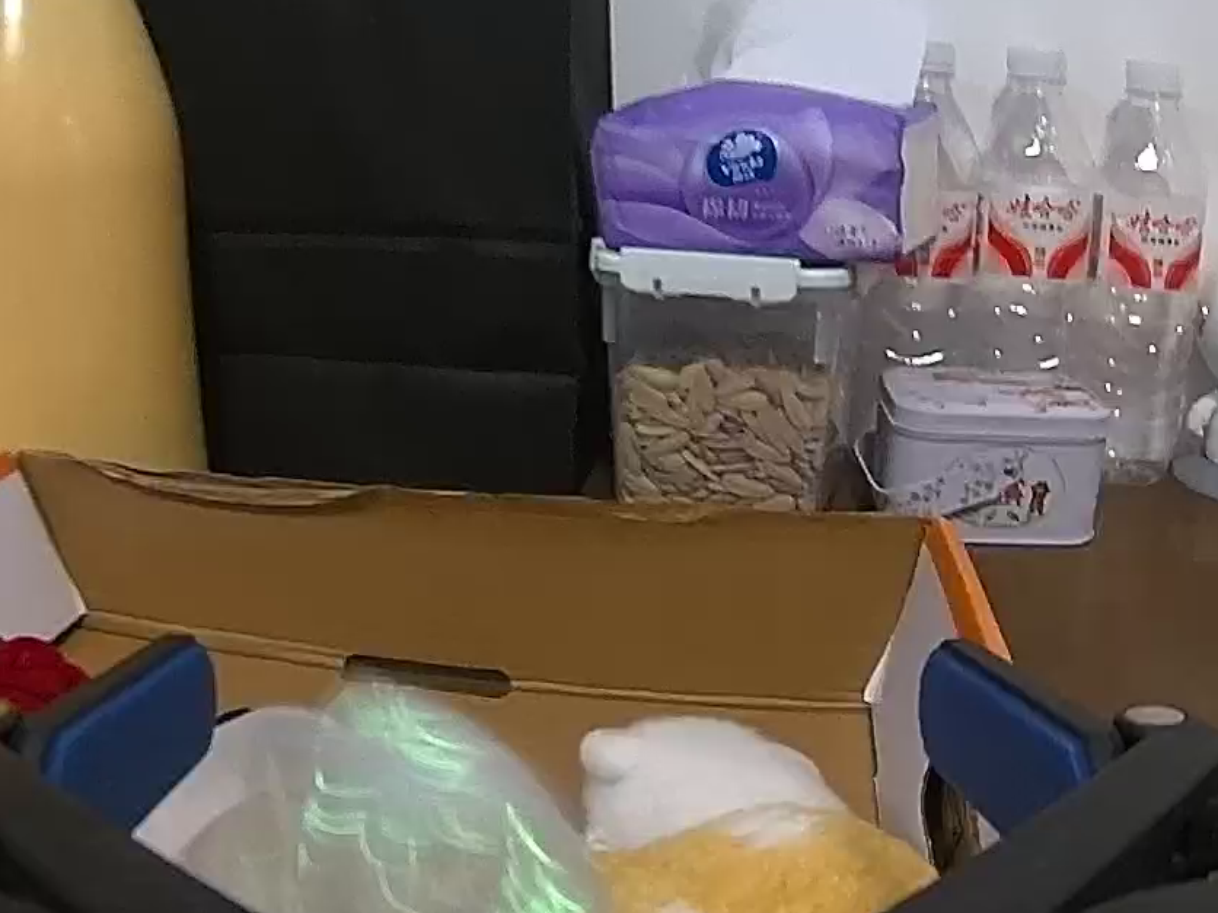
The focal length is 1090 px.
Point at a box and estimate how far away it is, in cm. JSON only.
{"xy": [726, 347], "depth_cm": 46.9}
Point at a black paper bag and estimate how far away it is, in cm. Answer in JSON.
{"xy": [378, 19], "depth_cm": 48.6}
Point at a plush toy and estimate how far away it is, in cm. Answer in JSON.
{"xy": [710, 827], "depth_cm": 19.6}
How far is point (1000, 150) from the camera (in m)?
0.53
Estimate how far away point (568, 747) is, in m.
0.32
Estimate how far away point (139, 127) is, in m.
0.42
